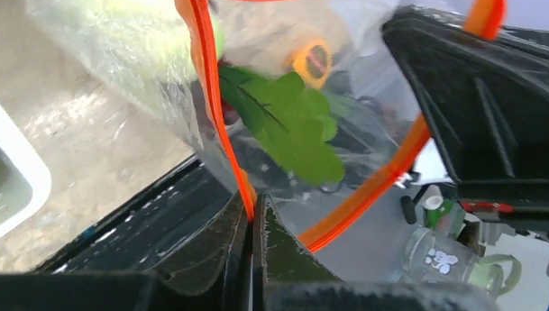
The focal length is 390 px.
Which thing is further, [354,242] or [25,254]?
[354,242]

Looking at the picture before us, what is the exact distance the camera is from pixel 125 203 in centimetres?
35.0

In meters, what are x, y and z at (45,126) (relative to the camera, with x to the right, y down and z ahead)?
(-0.170, -0.022, 0.286)

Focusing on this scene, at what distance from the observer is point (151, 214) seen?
36.8cm

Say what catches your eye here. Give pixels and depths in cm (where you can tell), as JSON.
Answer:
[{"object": "zip-top bag", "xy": [158, 105]}, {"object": "white radish", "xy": [114, 5]}, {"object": "white basket", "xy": [13, 178], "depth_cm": 22.3}]

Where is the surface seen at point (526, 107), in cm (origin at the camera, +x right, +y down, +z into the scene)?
(9.0, -1.7, 13.7)

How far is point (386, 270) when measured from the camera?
2.583 feet

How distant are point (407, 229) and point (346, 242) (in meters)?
0.225

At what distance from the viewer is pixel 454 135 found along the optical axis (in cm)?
16.1

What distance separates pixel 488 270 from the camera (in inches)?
29.33

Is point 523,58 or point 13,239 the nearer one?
point 523,58

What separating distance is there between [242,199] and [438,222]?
2.798ft

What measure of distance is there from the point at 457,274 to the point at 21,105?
763 millimetres

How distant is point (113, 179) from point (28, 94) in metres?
0.098

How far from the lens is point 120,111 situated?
0.324 metres

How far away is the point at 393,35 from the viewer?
0.481ft

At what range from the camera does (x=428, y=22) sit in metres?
0.140

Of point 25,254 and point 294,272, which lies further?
point 25,254
